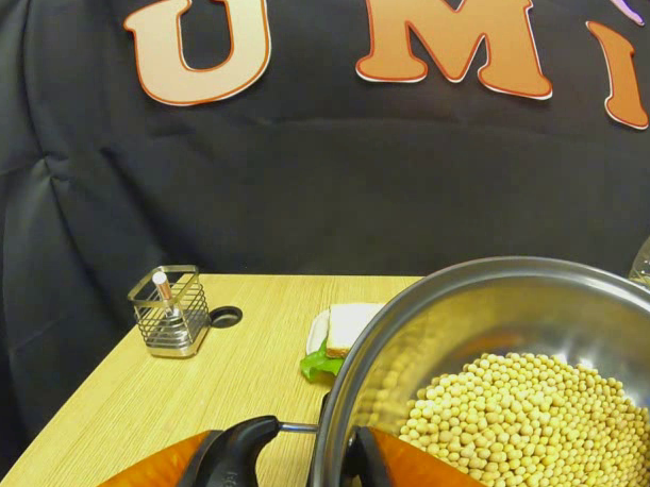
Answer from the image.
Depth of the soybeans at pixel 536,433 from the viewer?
0.145 m, roughly.
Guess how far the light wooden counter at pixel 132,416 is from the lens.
I'd estimate 0.291 m.
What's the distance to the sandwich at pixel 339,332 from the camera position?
Its depth is about 0.392 m.
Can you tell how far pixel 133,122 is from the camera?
The depth is 0.548 m.
